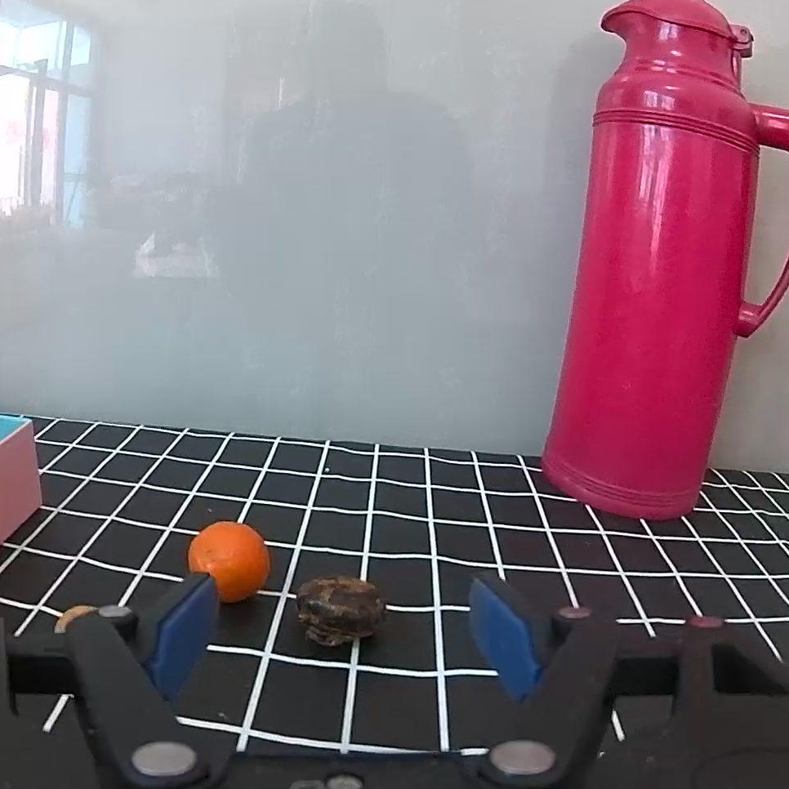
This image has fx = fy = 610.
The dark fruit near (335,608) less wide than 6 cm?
Yes.
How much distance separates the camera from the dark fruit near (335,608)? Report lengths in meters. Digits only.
0.257
